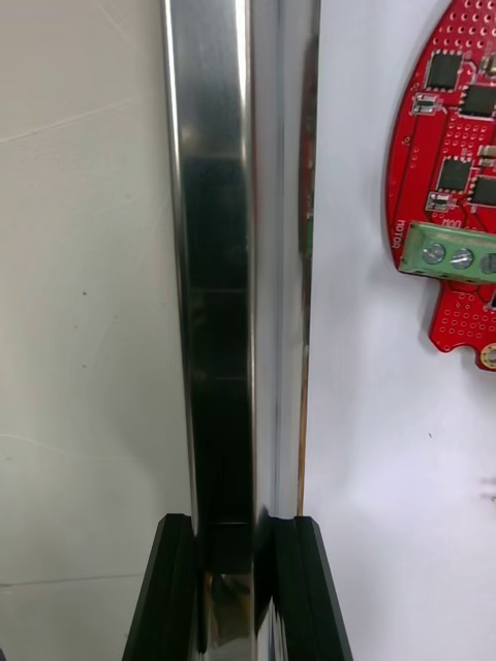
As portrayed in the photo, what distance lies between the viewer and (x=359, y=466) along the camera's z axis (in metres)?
0.112

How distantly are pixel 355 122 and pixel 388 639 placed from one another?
6.09 inches

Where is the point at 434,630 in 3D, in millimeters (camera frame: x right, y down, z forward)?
(62, 96, 129)

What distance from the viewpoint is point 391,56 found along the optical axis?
0.285 feet

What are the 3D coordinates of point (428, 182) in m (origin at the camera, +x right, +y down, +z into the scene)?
(0.041, -0.032, 0.089)

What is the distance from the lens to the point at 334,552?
12.1 cm

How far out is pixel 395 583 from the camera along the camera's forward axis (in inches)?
4.88

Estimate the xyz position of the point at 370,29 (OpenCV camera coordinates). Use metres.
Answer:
(0.028, -0.064, 0.085)

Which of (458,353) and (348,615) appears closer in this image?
(458,353)

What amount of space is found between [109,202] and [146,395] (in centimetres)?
5.0

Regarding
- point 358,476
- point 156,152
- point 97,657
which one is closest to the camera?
point 156,152

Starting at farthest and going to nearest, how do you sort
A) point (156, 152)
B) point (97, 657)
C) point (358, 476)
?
point (97, 657) → point (358, 476) → point (156, 152)

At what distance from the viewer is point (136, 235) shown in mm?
97

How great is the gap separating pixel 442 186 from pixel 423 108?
0.017 m

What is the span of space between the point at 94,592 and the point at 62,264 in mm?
109

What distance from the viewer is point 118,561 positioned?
0.425ft

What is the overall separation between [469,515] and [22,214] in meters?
0.144

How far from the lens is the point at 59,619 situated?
139 millimetres

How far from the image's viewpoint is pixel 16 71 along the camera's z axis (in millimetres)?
87

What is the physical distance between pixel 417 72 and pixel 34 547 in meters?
0.167

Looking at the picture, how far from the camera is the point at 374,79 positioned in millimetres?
90

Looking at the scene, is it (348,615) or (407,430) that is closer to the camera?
(407,430)

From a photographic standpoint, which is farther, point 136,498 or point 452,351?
point 136,498
